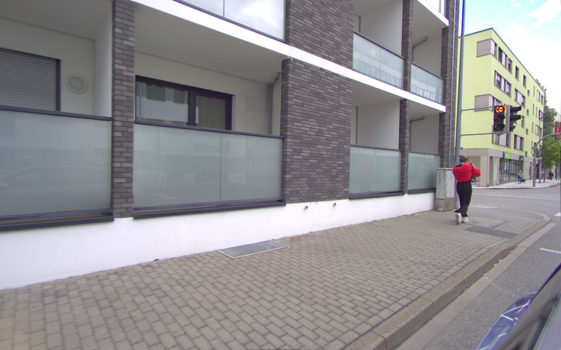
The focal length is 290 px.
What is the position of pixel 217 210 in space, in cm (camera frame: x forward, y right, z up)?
(451, -92, -58)

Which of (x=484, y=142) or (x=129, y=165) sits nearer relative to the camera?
(x=129, y=165)

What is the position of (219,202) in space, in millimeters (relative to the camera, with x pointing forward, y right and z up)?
(4625, -914, -477)

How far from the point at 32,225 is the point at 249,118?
473cm

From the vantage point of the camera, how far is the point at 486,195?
18.5 meters

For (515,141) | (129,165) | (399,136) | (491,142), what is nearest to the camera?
(129,165)

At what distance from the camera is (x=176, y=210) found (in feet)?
13.6

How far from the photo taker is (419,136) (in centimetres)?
1163

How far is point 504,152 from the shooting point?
112 feet

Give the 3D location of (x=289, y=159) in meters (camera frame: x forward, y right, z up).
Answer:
(5.47, 0.25, 0.21)

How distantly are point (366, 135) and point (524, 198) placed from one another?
13080 millimetres

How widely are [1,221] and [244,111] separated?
15.6 feet

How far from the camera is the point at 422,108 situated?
10088 millimetres

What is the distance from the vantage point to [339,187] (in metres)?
6.46

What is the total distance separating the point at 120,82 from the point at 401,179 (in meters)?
7.52

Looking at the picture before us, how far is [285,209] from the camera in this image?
5.49m

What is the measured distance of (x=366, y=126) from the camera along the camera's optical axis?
9461 mm

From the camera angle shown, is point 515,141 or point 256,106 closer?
point 256,106

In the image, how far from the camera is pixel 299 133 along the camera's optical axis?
5.63m

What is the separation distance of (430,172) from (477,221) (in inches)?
97.4

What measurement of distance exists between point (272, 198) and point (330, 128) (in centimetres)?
201

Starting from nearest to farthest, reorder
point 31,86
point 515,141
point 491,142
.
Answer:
point 31,86 < point 491,142 < point 515,141

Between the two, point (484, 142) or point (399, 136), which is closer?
point (399, 136)
